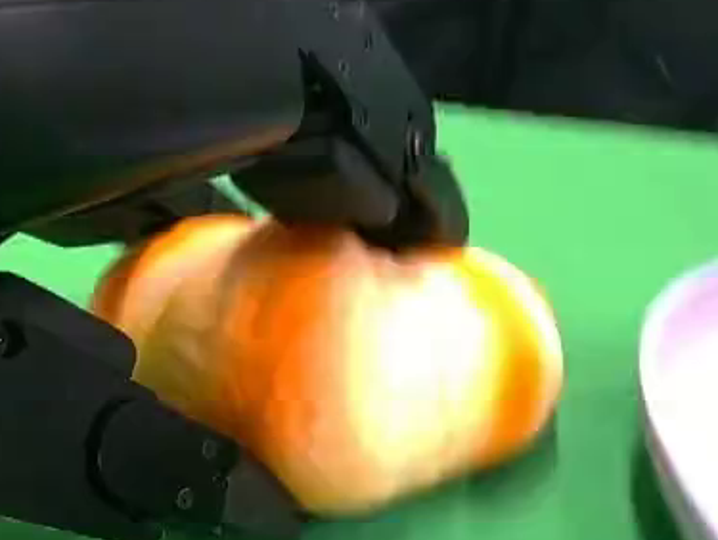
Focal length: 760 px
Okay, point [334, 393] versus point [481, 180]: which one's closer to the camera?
point [334, 393]
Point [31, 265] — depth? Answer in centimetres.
25
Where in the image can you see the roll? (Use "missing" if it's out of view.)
[339, 360]
